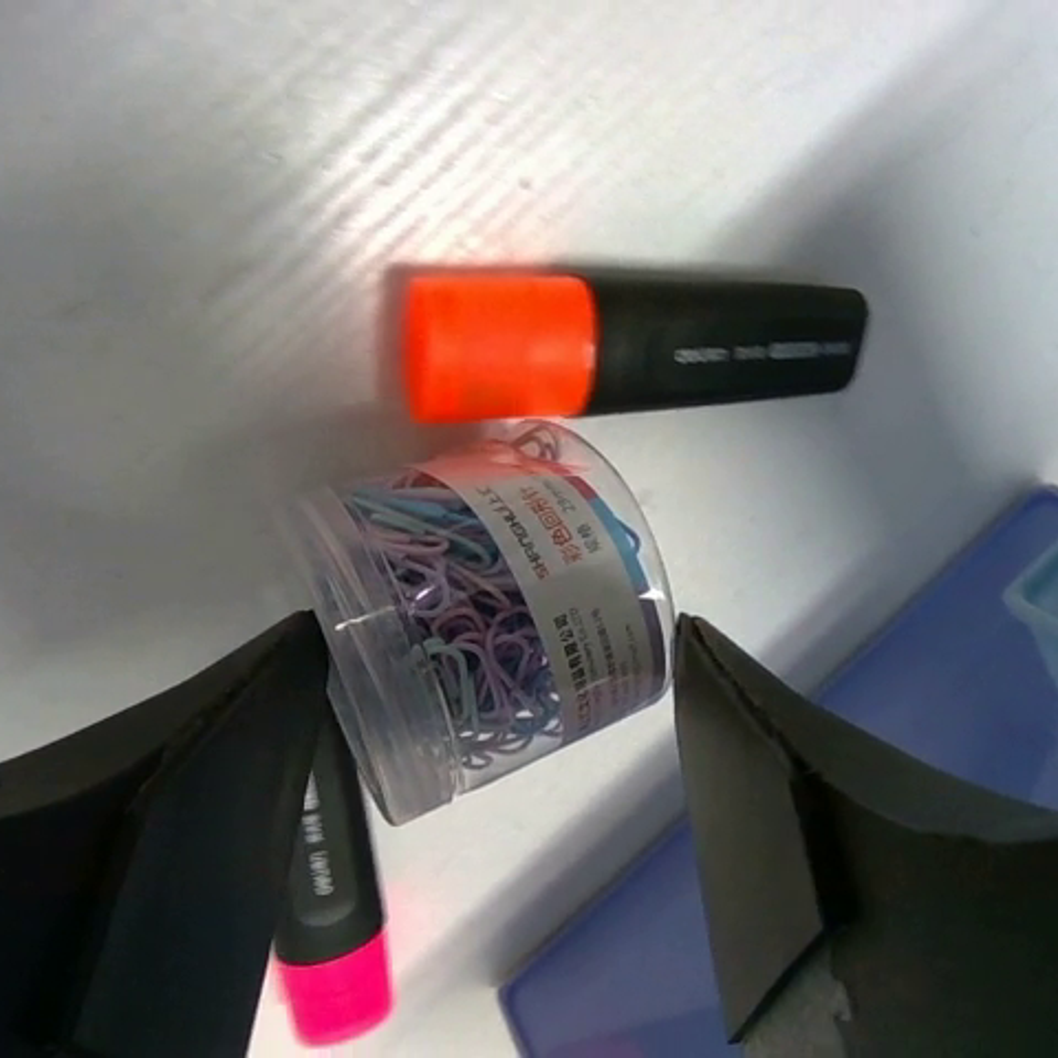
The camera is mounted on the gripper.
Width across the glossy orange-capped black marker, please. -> 2.6 cm
